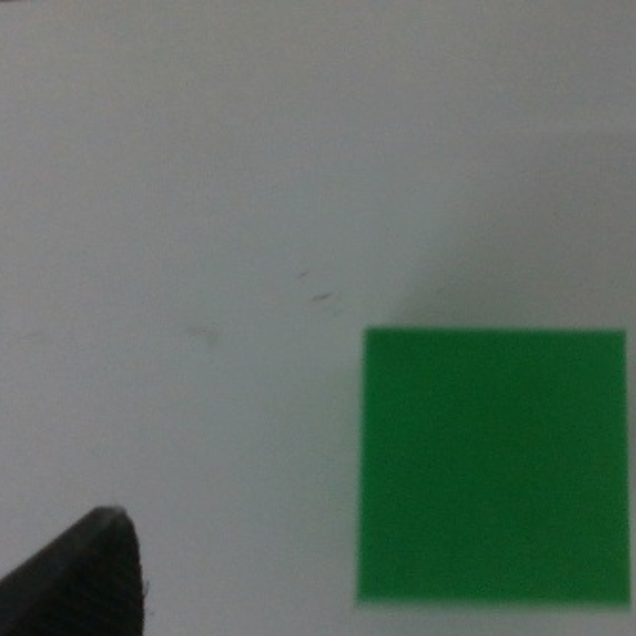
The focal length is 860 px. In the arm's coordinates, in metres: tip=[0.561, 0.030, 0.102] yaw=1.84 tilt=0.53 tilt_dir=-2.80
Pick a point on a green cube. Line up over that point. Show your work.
Green cube: at (494, 405)
Going straight down, the gripper lands at: (398, 549)
Gap right in the image: about 0.019 m
Gap up in the image: about 0.027 m
Image right, in the arm's axes = (cos(yaw), sin(yaw)) = (cos(1.84), sin(1.84)) = (-0.266, 0.964)
Image up, in the arm's axes = (-sin(yaw), cos(yaw)) = (-0.964, -0.266)
Move = gap right * image right + gap up * image up = 0.019 * (-0.266, 0.964) + 0.027 * (-0.964, -0.266) = (-0.031, 0.011) m
Target = tip + move = (0.561, 0.030) + (-0.031, 0.011) = (0.530, 0.041) m
Length of the move = sqrt((-0.031)^2 + 0.011^2) = 0.033 m
Lined up before moving (within 0.02 m)? 0.033 >= 0.02, so no
